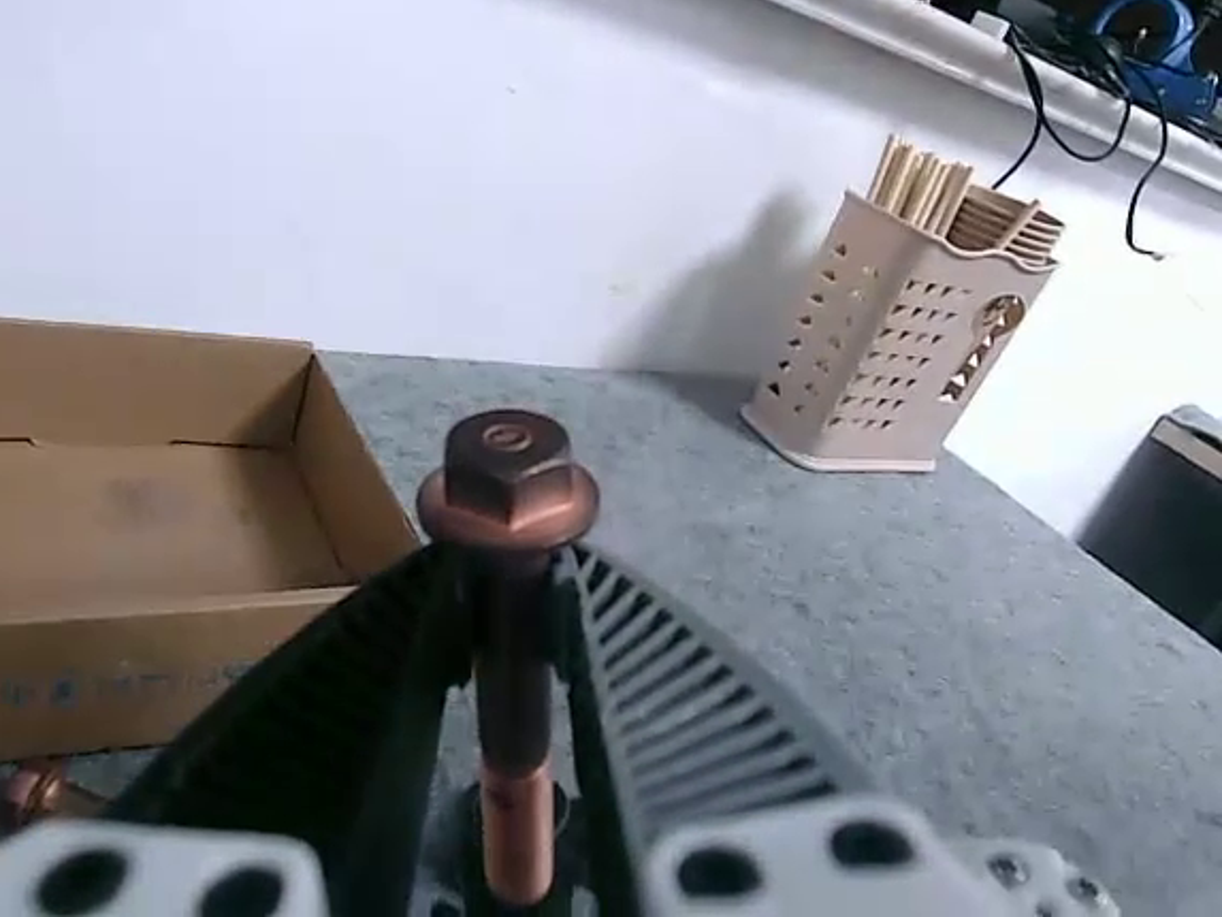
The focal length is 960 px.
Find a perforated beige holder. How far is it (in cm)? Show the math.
Position in the image: (907, 318)
Opposite edges: (836, 470), (946, 241)
Size in pixels = √((946 - 836)² + (470 - 241)²) = 254 px
Physical size ≈ 15.5 cm
Depth = focal length · physical size / size in pixels = 960 · 15.5 / 254 = 58.6 cm
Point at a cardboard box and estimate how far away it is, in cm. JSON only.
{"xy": [105, 512], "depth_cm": 33.9}
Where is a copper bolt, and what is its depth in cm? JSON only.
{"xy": [39, 790], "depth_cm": 23.1}
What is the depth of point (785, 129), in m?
0.584
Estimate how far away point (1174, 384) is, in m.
1.005
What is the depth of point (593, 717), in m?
0.095
